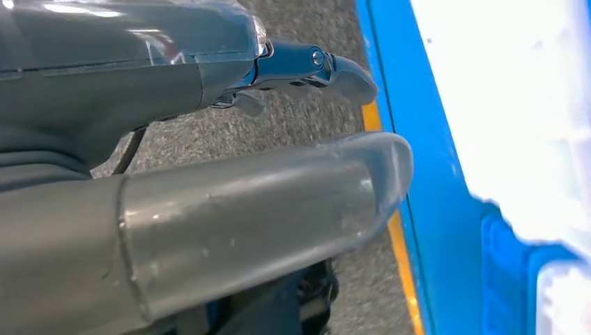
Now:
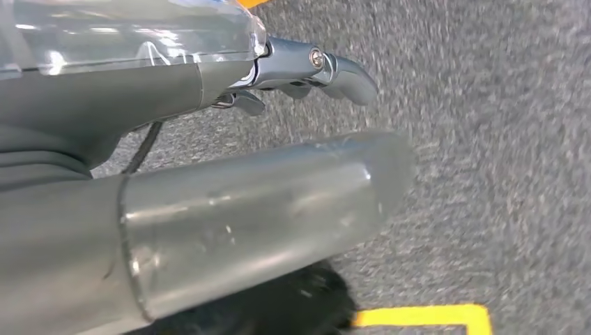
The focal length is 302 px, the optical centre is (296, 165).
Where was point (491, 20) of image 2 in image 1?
out of view
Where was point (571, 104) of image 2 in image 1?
out of view
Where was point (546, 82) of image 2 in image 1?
out of view
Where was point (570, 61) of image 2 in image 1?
out of view
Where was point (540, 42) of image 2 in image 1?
out of view
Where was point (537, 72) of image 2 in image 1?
out of view
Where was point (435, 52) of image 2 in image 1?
out of view
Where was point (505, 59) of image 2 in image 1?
out of view
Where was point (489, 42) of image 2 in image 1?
out of view
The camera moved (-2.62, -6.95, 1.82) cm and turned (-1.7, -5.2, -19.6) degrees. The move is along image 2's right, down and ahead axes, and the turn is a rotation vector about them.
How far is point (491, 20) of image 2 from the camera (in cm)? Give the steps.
Same point in image 1: out of view, so can't triangulate
Depth by eye: about 29.3 cm
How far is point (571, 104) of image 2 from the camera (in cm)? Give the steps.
Same point in image 1: out of view, so can't triangulate
Depth by eye: about 28.6 cm
